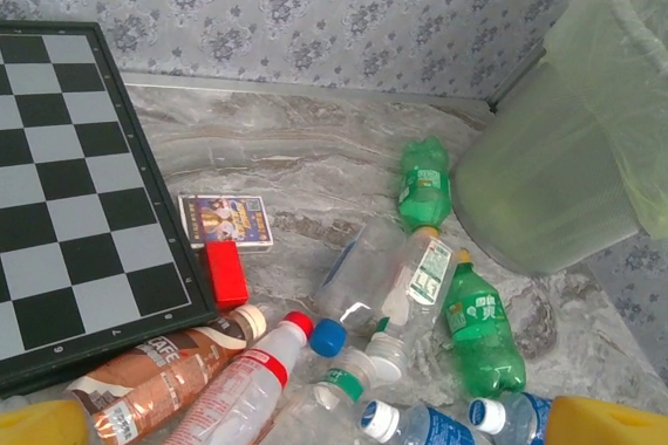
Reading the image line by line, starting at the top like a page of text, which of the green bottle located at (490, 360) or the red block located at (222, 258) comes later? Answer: the green bottle
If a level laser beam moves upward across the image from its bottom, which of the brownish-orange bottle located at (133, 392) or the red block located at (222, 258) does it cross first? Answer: the brownish-orange bottle
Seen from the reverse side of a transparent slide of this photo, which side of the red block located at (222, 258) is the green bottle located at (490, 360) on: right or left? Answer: left
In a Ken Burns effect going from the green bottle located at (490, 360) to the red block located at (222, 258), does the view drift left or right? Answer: left
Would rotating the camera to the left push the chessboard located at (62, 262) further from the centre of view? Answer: no
